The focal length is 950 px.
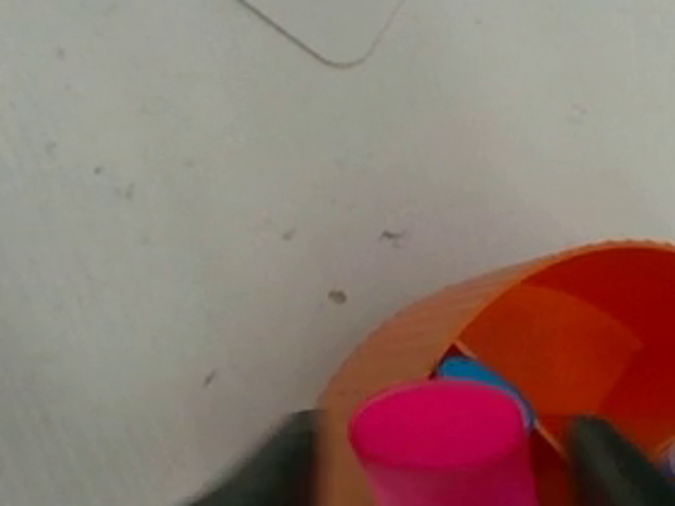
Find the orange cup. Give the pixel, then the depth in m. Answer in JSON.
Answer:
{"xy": [601, 309], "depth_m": 0.292}

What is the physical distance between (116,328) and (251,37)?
0.323 ft

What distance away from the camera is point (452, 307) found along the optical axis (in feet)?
0.762

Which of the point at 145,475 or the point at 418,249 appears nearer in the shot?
the point at 145,475

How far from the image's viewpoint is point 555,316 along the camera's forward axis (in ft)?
0.956

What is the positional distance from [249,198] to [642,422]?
0.135 meters

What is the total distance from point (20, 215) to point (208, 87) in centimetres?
6.6

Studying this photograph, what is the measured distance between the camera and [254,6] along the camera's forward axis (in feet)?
0.992

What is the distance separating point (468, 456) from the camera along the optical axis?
0.167 meters

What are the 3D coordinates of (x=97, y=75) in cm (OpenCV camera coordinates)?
(-6.8, -5.1, 28.5)

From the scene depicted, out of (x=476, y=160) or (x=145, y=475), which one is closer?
(x=145, y=475)

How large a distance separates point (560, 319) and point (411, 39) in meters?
0.106

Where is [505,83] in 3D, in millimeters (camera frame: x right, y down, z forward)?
(59, -59, 329)

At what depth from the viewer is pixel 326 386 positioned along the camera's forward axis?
29.0 centimetres

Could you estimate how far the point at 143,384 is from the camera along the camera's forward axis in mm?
278

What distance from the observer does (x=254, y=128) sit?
0.298 m

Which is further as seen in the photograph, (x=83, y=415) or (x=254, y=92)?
(x=254, y=92)

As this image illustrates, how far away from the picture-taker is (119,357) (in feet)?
0.907
